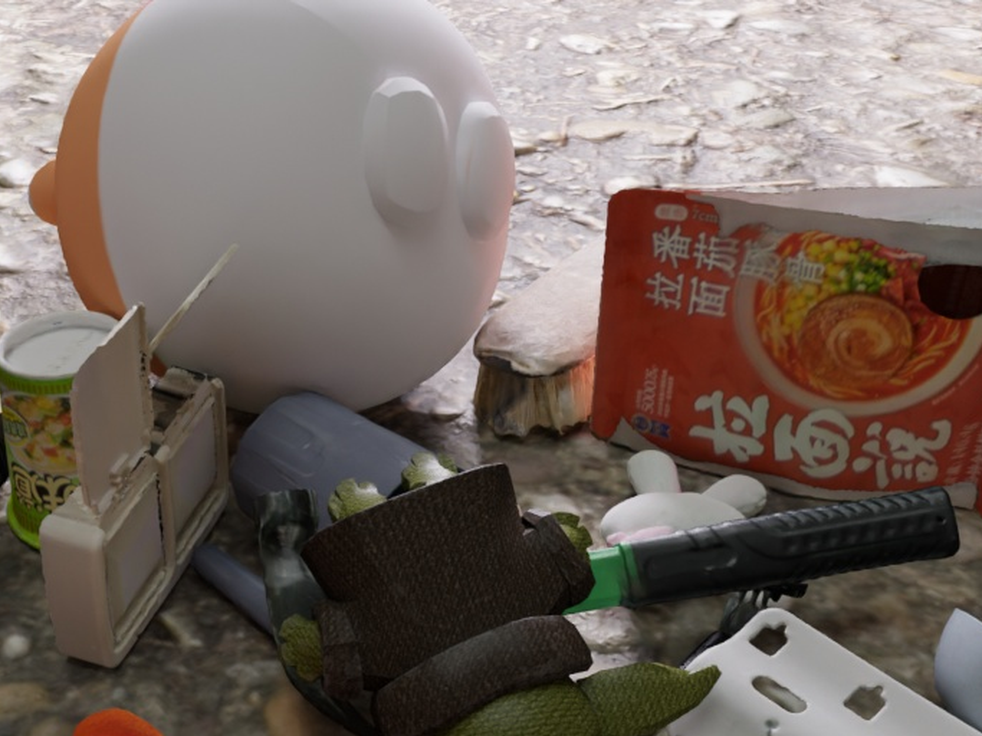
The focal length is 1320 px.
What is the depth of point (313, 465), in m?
0.637
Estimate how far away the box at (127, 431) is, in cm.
63.7
